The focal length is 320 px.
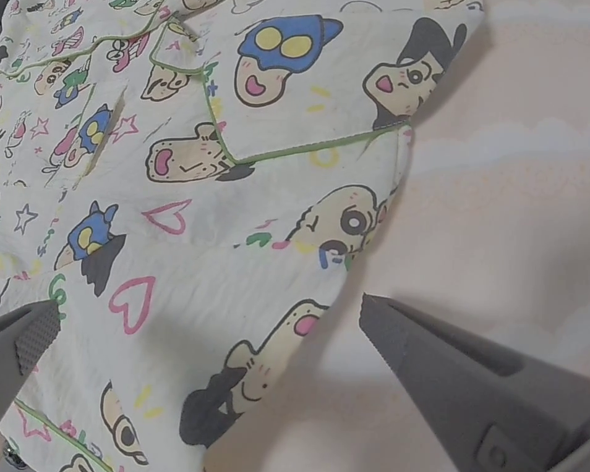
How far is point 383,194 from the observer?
0.394ft

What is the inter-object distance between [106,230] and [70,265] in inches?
1.36

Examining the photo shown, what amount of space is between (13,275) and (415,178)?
20.9 cm

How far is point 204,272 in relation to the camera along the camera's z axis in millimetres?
121

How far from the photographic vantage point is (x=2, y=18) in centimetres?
29.5

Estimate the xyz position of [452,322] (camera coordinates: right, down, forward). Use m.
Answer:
(0.055, 0.031, 0.114)

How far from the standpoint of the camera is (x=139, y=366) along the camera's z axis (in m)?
0.105

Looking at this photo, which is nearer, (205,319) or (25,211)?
(205,319)

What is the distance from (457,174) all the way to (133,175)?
15.1 cm

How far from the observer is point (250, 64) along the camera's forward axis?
0.424 feet

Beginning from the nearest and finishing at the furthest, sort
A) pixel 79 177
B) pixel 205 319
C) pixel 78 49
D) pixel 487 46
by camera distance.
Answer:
pixel 205 319
pixel 487 46
pixel 79 177
pixel 78 49

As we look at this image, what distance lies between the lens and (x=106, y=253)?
12.8 centimetres

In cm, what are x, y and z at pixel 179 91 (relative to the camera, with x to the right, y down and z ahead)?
(-6.9, -8.7, 17.1)

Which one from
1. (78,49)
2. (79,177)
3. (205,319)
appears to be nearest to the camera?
(205,319)

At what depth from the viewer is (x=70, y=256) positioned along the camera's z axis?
141mm

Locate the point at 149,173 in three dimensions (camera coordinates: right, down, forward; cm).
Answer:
(-7.3, -2.9, 14.8)

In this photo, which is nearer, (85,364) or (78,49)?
(85,364)

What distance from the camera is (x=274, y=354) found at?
0.109m

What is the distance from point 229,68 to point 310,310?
111mm

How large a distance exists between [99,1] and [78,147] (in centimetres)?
23.9

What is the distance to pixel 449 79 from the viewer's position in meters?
0.137

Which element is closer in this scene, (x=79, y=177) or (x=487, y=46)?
(x=487, y=46)

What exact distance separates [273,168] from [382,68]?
61 mm
